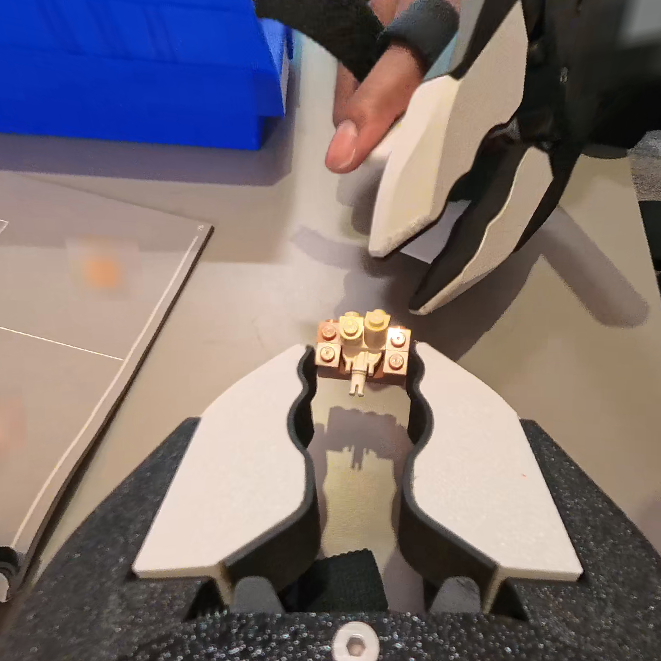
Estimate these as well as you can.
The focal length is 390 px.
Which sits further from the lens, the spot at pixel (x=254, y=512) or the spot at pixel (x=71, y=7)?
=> the spot at pixel (x=71, y=7)
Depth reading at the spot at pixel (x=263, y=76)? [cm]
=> 23.3 centimetres
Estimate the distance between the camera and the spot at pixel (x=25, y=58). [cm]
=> 23.5 centimetres
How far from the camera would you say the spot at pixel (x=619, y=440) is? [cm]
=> 18.1 centimetres
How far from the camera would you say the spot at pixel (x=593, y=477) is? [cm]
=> 17.1 centimetres
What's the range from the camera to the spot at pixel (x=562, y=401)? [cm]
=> 19.1 centimetres
